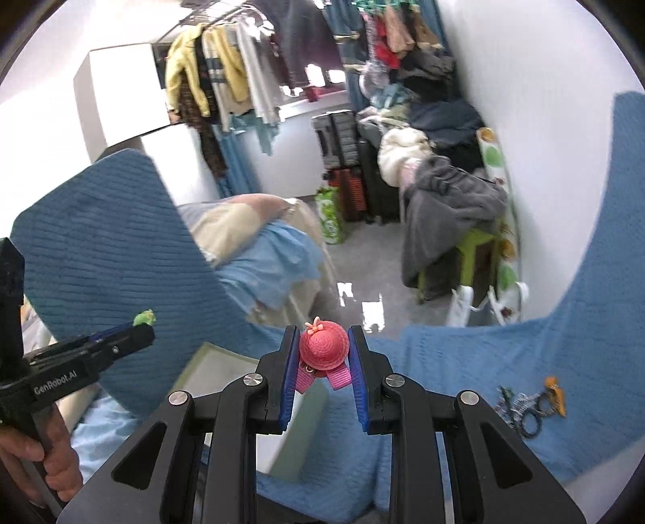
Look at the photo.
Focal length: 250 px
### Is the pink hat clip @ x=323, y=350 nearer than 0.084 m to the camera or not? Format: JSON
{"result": false}

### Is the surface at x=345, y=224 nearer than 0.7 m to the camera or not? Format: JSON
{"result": false}

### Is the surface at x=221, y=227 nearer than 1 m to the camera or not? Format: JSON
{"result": true}

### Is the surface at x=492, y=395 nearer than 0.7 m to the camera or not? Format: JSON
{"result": true}

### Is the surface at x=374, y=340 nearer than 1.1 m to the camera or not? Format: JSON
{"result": true}

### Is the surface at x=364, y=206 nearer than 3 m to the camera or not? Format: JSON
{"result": true}

